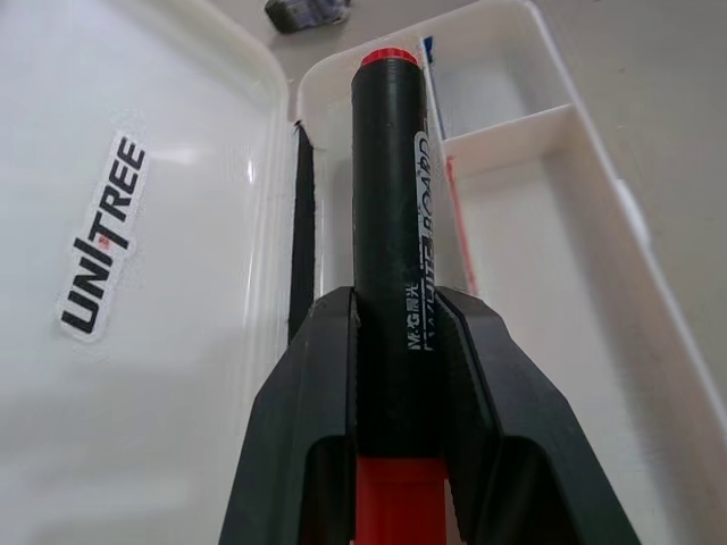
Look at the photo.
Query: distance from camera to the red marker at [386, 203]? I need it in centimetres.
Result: roughly 9.9 cm
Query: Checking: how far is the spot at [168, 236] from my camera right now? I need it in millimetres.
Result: roughly 115 mm
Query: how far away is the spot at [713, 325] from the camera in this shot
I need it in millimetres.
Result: roughly 101 mm
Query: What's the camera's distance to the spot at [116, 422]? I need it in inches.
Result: roughly 3.5 in
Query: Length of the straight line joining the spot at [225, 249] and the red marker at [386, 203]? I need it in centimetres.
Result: roughly 5.3 cm
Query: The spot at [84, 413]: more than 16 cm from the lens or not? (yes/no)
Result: no
